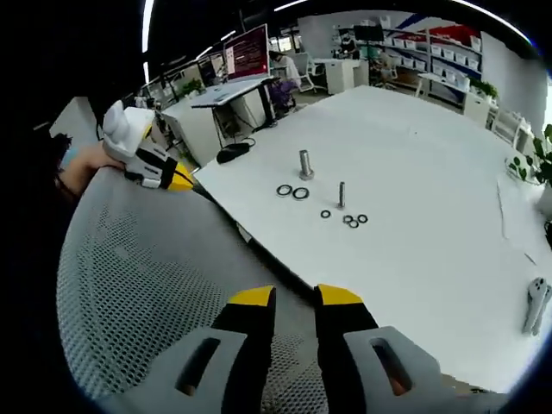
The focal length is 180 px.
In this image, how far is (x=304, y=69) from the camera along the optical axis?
226.7cm

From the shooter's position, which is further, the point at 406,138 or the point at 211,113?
the point at 211,113

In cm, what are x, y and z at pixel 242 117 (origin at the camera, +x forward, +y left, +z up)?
(234.7, 62.7, 127.9)

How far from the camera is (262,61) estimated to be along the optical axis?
0.55 meters

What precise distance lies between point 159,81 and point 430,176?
18.443 ft

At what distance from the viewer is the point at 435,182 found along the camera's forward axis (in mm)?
323

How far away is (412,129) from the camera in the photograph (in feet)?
1.59

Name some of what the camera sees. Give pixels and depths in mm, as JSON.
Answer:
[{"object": "washer", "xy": [284, 190], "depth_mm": 391}]

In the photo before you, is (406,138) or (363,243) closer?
(363,243)

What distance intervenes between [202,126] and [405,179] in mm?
2247

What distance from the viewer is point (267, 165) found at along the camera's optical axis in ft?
1.52

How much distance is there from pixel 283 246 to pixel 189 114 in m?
2.18

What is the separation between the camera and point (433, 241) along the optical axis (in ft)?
0.79

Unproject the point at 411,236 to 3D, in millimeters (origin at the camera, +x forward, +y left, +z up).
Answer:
(261, -218, -52)

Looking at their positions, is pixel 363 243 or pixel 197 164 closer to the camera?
pixel 363 243

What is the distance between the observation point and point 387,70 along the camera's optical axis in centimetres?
280.6

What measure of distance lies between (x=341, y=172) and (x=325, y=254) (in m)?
0.20

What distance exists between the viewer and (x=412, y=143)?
0.43m
